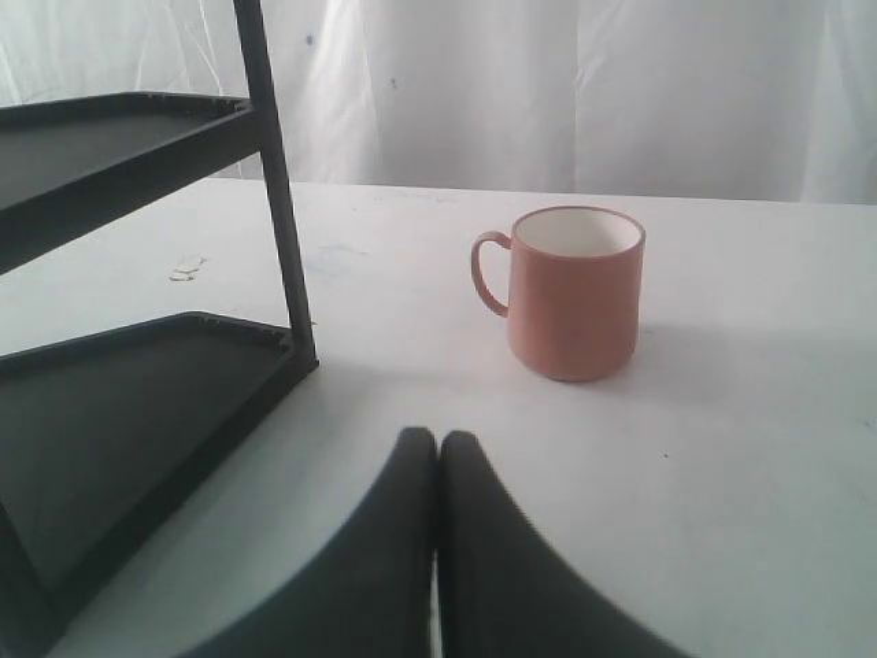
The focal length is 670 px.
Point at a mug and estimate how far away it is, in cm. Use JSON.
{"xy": [576, 295], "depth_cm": 39.9}
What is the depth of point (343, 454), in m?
0.386
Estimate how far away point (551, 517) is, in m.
0.339
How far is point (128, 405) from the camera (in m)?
0.414
